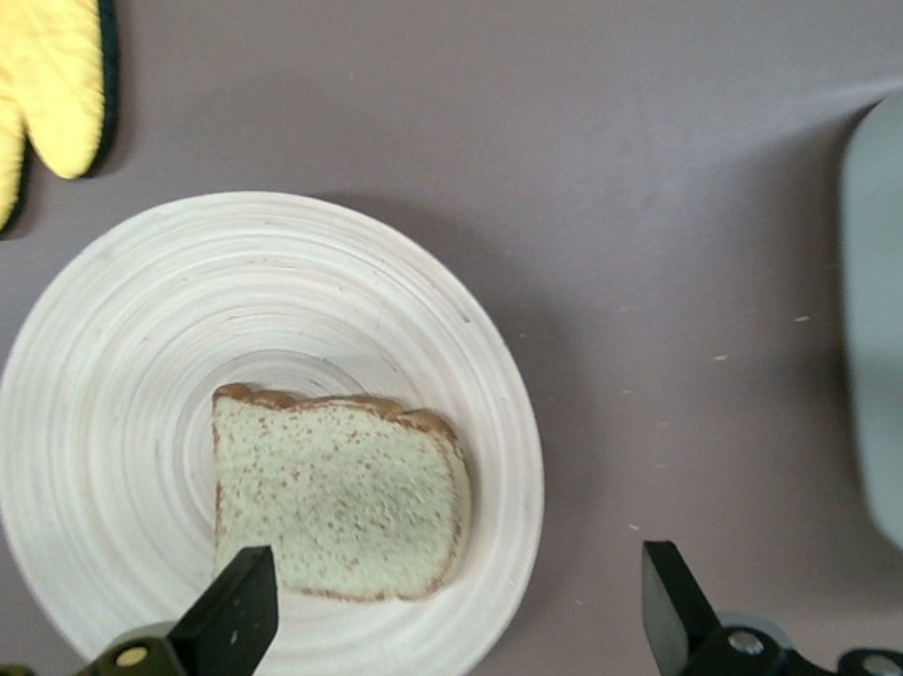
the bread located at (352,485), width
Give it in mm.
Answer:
144 millimetres
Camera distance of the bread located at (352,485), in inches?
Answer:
13 inches
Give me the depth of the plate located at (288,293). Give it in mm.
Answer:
338 millimetres
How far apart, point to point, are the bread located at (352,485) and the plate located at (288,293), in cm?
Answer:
11 centimetres
